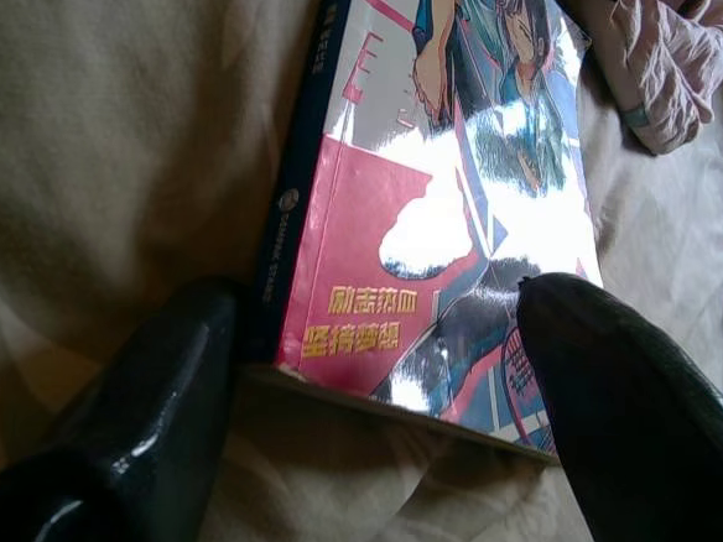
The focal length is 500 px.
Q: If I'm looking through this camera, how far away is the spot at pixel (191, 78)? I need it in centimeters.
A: 9.4 centimeters
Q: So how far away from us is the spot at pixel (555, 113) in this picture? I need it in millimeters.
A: 202 millimeters
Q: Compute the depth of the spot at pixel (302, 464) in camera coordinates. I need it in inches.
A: 4.0 inches
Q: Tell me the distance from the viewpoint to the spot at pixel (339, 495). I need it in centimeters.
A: 10.8 centimeters
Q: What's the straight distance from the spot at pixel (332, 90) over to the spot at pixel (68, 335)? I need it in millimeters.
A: 69 millimeters
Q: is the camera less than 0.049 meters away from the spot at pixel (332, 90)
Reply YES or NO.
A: NO
